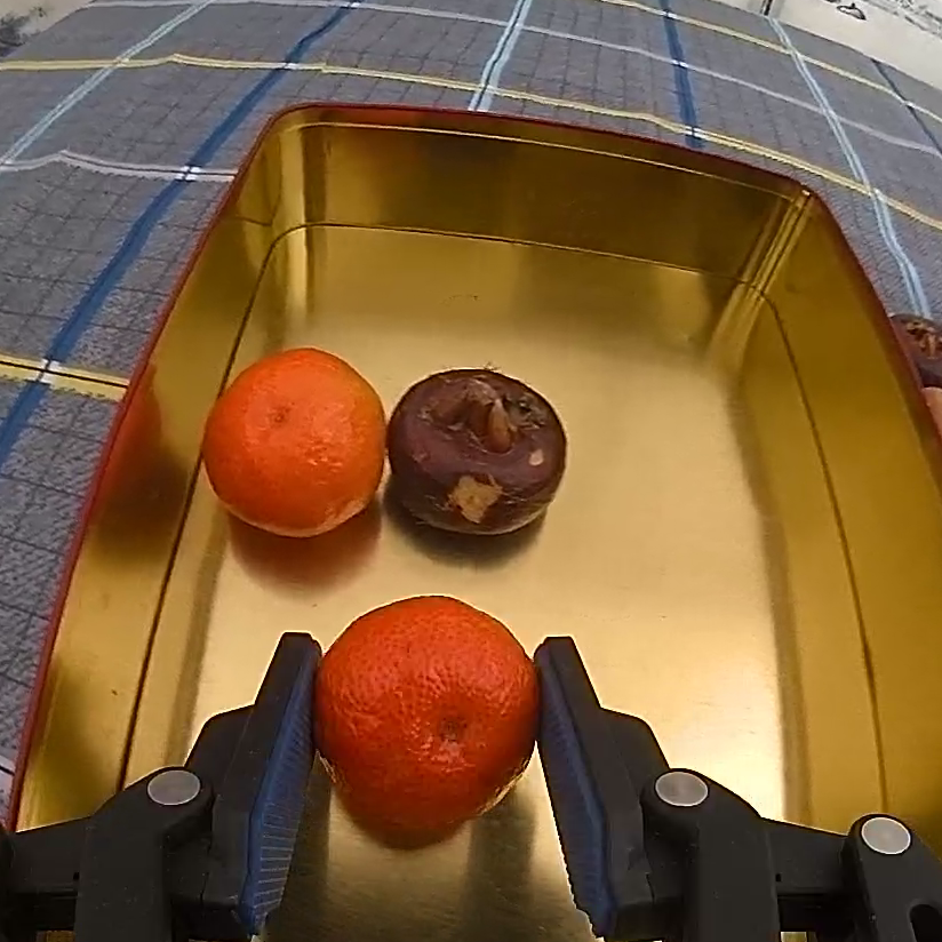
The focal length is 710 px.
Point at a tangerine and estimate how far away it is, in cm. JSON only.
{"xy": [428, 716], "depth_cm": 10.0}
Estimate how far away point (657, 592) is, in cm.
16.3
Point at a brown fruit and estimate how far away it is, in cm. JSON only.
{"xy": [476, 450], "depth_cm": 15.4}
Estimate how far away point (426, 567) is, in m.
0.162
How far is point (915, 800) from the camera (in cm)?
11.8
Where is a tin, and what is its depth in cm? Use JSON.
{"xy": [925, 430], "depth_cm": 13.8}
